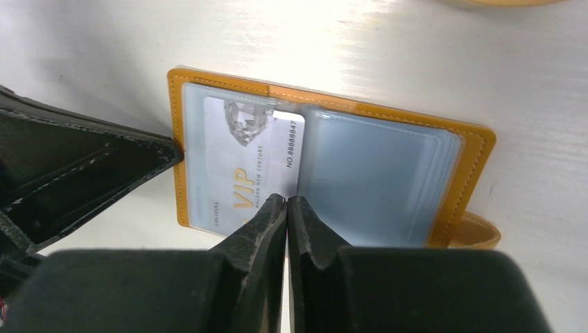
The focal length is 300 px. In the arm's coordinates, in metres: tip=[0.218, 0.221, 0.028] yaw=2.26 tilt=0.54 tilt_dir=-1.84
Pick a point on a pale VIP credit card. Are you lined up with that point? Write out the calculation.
Pale VIP credit card: at (254, 134)
Spot straight below the gripper: (293, 191)
Error right in the image: about -0.023 m
Error up in the image: about 0.029 m
Image right, in the arm's axes = (cos(yaw), sin(yaw)) = (cos(2.26), sin(2.26)) = (-0.636, 0.772)
Image up, in the arm's axes = (-sin(yaw), cos(yaw)) = (-0.772, -0.636)
Move = error right * image right + error up * image up = -0.023 * (-0.636, 0.772) + 0.029 * (-0.772, -0.636) = (-0.008, -0.036) m
New position = tip + move = (0.218, 0.221) + (-0.008, -0.036) = (0.210, 0.185) m
Distance to move = sqrt((-0.008)^2 + (-0.036)^2) = 0.037 m
Lined up (within 0.02 m)? 0.037 >= 0.02, so no
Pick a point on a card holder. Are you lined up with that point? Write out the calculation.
Card holder: at (401, 211)
Spot straight below the gripper: (293, 191)
Error right in the image: about 0.055 m
Error up in the image: about -0.003 m
Image right, in the arm's axes = (cos(yaw), sin(yaw)) = (cos(2.26), sin(2.26)) = (-0.636, 0.772)
Image up, in the arm's axes = (-sin(yaw), cos(yaw)) = (-0.772, -0.636)
Move = error right * image right + error up * image up = 0.055 * (-0.636, 0.772) + (-0.003) * (-0.772, -0.636) = (-0.033, 0.044) m
New position = tip + move = (0.218, 0.221) + (-0.033, 0.044) = (0.185, 0.265) m
Distance to move = sqrt((-0.033)^2 + 0.044^2) = 0.055 m
Lined up (within 0.02 m)? 0.055 >= 0.02, so no
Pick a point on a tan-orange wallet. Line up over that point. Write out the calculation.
Tan-orange wallet: at (462, 230)
Spot straight below the gripper: (293, 191)
Error right in the image: about 0.084 m
Error up in the image: about -0.008 m
Image right, in the arm's axes = (cos(yaw), sin(yaw)) = (cos(2.26), sin(2.26)) = (-0.636, 0.772)
Image up, in the arm's axes = (-sin(yaw), cos(yaw)) = (-0.772, -0.636)
Move = error right * image right + error up * image up = 0.084 * (-0.636, 0.772) + (-0.008) * (-0.772, -0.636) = (-0.047, 0.070) m
New position = tip + move = (0.218, 0.221) + (-0.047, 0.070) = (0.171, 0.291) m
Distance to move = sqrt((-0.047)^2 + 0.070^2) = 0.084 m
Lined up already (within 0.02 m)? 0.084 >= 0.02, so no
